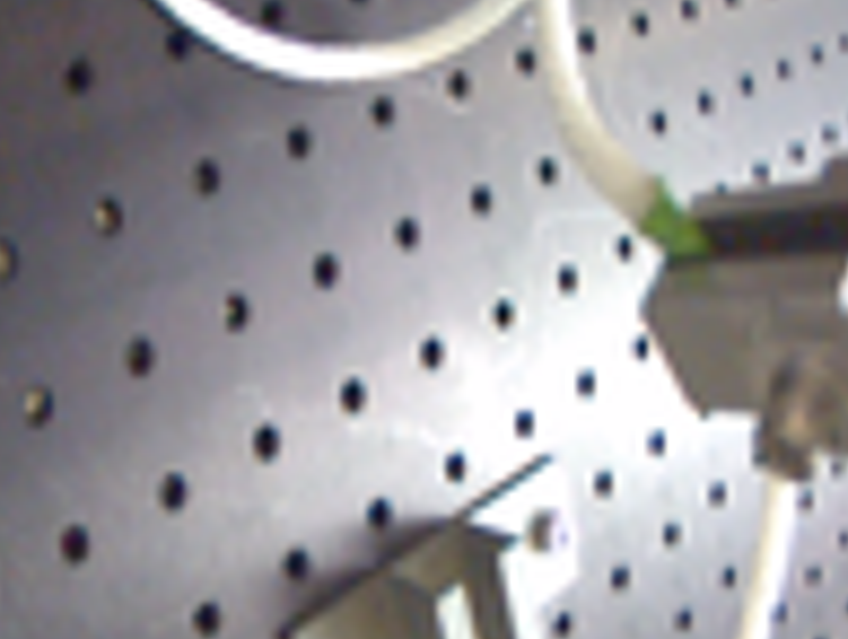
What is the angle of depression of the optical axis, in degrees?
58

